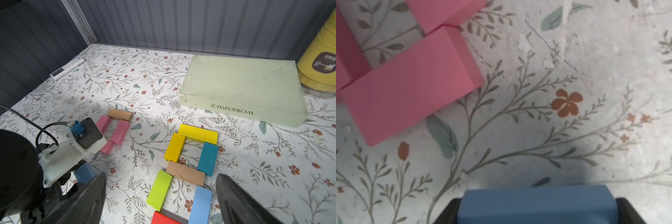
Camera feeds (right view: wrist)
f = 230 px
How far must the arm move sideways so the gripper is aligned with the pink blocks @ [407, 72]? No need to be exact. Don't use digits.
left: two inches

if the hand moves 3 inches straight ahead, does it still fall short of the pink blocks @ [407, 72]
no

